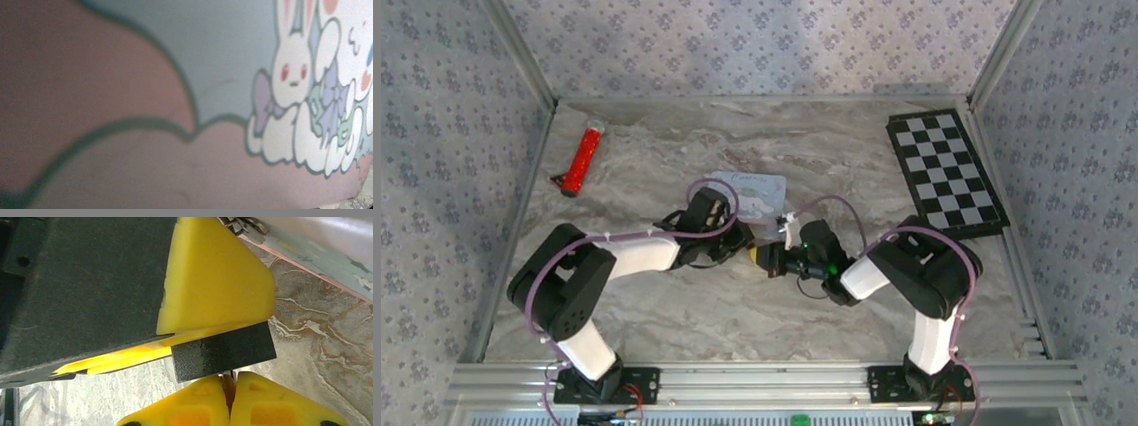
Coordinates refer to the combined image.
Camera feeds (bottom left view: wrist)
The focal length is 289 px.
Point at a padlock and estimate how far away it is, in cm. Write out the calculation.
Location: (223, 357)
Edges: (174, 365), (272, 339)
Apparent span = √((272 − 174)² + (365 − 339)²) = 101 px
Actual span ≈ 3.0 cm
Distance = focal length × actual span ÷ apparent span = 289 × 3.0 ÷ 101 = 8.6 cm
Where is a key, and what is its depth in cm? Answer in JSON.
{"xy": [228, 385], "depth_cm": 8.2}
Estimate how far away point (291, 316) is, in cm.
12.6
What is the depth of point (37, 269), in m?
0.061
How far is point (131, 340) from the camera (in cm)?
6.3
